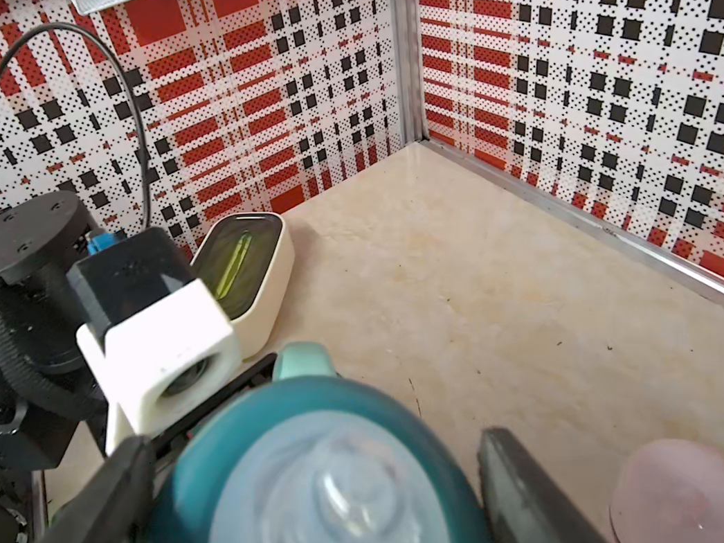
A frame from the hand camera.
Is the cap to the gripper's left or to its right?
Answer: Right
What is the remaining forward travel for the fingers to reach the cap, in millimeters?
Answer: Around 76 millimeters
